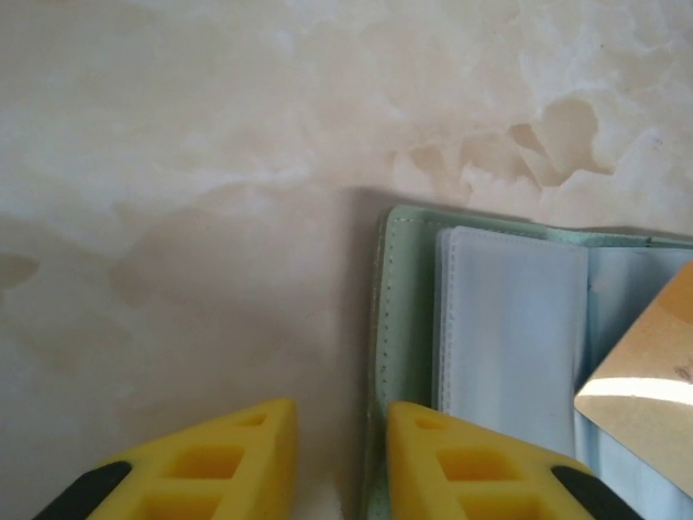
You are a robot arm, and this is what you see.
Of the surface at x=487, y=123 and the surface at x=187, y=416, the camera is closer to the surface at x=187, y=416.
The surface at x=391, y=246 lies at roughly 10 centimetres from the camera.
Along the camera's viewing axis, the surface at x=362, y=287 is 10 centimetres out.
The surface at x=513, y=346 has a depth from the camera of 11 centimetres.
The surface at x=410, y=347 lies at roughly 10 centimetres from the camera.
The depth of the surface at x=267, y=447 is 7 centimetres.
